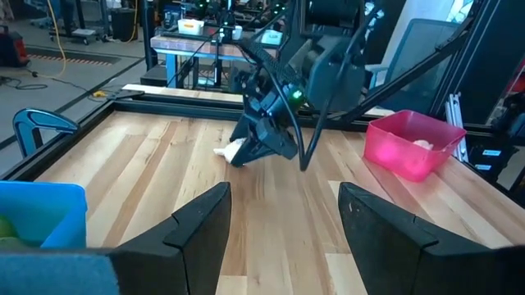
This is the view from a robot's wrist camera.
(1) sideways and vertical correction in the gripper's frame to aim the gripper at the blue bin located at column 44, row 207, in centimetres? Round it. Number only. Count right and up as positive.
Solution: -22, -8
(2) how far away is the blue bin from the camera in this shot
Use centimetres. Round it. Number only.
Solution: 25
